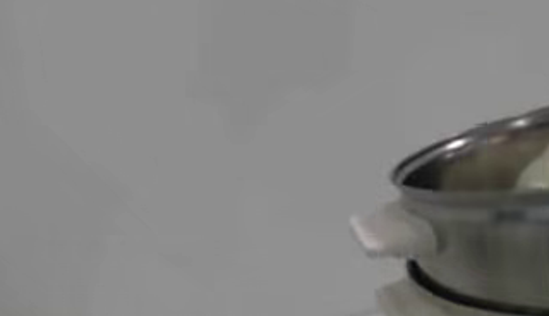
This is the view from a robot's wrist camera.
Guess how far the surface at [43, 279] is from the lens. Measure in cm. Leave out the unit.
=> 68.2
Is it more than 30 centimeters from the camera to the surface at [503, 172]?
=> yes
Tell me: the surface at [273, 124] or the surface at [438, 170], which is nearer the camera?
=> surface at [438, 170]
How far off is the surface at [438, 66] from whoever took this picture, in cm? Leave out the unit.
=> 69.7
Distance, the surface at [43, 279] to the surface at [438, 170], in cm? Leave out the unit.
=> 48.9
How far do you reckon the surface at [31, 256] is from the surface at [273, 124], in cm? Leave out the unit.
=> 33.6
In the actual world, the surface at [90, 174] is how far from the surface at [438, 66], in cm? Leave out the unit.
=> 43.5
